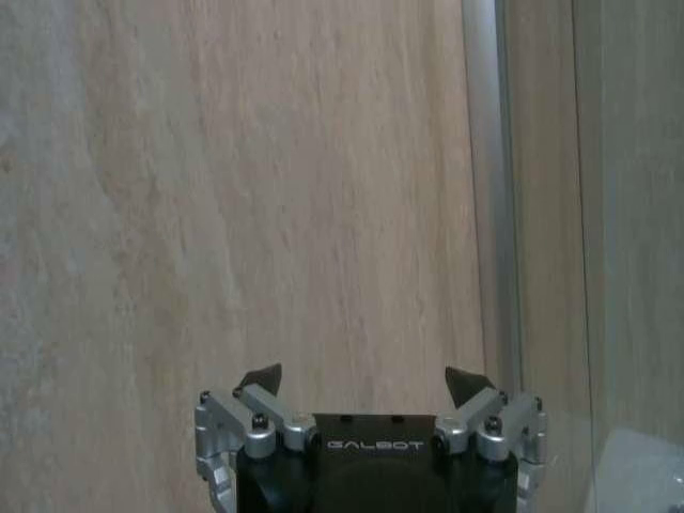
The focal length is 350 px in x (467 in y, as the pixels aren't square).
Determine whether the spot at pixel (59,106) or the spot at pixel (572,154) is closer to the camera. Answer: The spot at pixel (59,106)
the depth at the spot at pixel (218,154)? Answer: 23.3 centimeters
Report the depth value at the spot at pixel (76,47). Answer: 18.1 centimeters
Which is the closer of the two, the spot at pixel (167,119) or the spot at pixel (562,260)? Answer: The spot at pixel (167,119)
Distance from the spot at pixel (562,260) to the spot at pixel (76,47)? Answer: 49.2 centimeters
